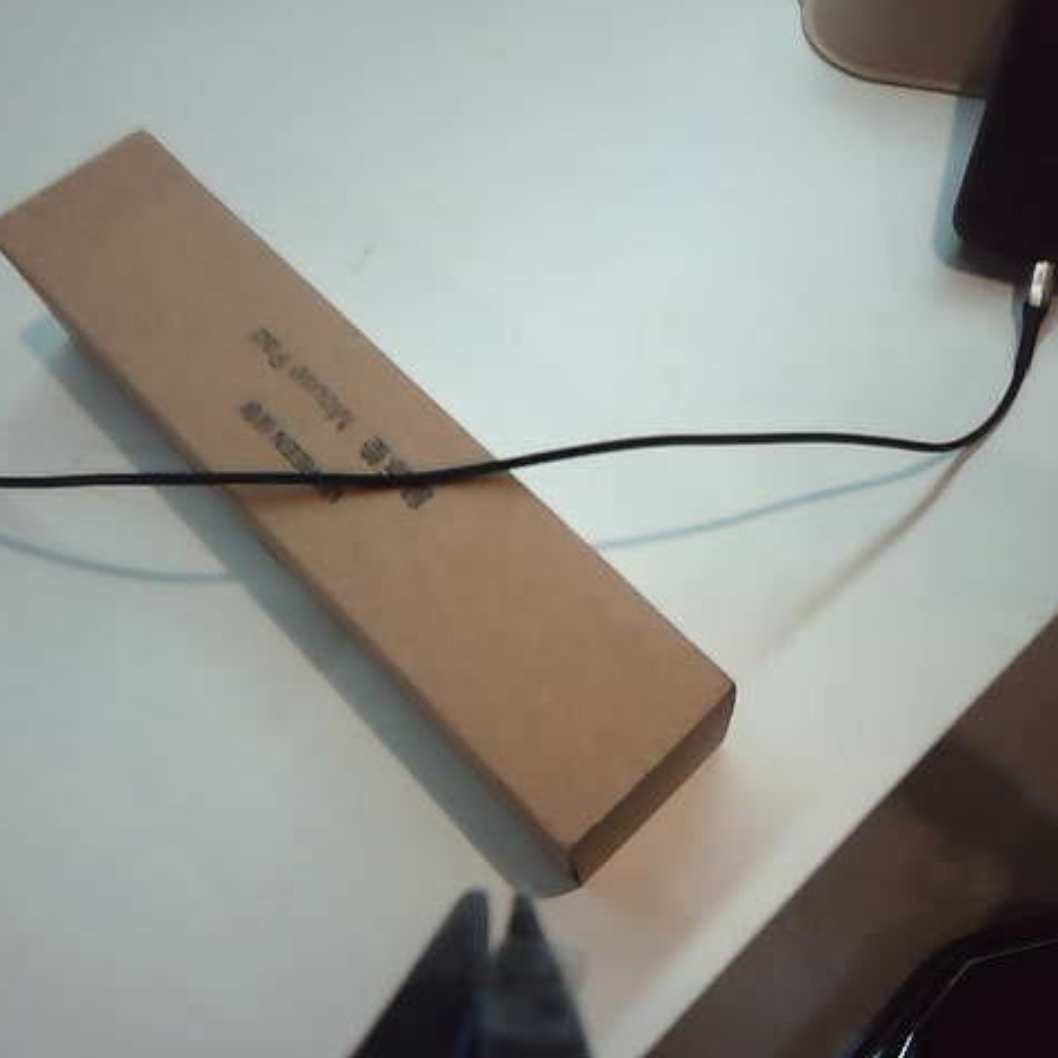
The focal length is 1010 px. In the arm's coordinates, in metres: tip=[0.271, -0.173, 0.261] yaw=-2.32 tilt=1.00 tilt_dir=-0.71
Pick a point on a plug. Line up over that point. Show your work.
Plug: pixel (1039, 287)
Going straight down, the gripper lands at: (599, 1032)
Gap right in the image ≈ 0.167 m
Gap up in the image ≈ 0.265 m
Image right, in the arm's axes = (cos(yaw), sin(yaw)) = (cos(-2.32), sin(-2.32)) = (-0.681, -0.732)
Image up, in the arm's axes = (-sin(yaw), cos(yaw)) = (0.732, -0.681)
Move = gap right · image right + gap up · image up = 0.167 · (-0.681, -0.732) + 0.265 · (0.732, -0.681) = (0.080, -0.303) m
Goal = tip + move = (0.271, -0.173) + (0.080, -0.303) = (0.351, -0.476) m
Distance to move = √(0.080² + (-0.303)²) = 0.313 m
Already lined up (within 0.02 m)? 0.313 ≥ 0.02, so no
